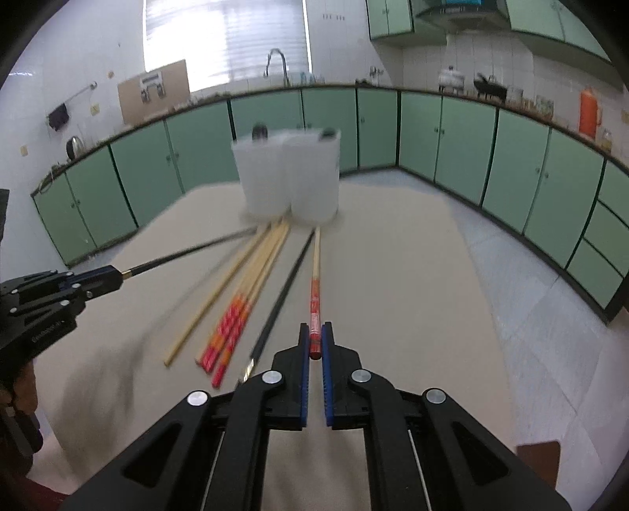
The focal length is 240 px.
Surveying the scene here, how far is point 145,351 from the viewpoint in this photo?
0.19 m

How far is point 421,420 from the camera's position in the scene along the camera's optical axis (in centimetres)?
6.0

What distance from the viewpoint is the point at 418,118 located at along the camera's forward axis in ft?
5.03

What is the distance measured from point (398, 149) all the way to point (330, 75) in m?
0.99

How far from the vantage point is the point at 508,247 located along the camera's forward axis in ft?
3.54

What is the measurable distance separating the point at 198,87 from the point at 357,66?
153.6 centimetres

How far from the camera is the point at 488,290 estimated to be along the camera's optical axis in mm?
871

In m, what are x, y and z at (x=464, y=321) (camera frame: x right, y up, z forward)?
(0.147, -0.053, 0.198)

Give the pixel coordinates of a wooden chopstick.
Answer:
[315,275]

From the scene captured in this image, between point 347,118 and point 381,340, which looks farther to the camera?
point 347,118

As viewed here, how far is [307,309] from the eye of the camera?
0.754 ft

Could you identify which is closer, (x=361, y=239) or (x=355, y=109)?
(x=361, y=239)

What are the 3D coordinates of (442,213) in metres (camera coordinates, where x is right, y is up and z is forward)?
(0.217, 0.090, 0.359)

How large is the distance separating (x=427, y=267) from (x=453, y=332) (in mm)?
92

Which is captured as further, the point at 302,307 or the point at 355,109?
the point at 355,109

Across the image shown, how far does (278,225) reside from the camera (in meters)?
0.36

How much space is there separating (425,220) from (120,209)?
1875 millimetres

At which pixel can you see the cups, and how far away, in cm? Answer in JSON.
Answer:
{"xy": [287, 177], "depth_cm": 32.1}

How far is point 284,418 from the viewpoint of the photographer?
0.208ft
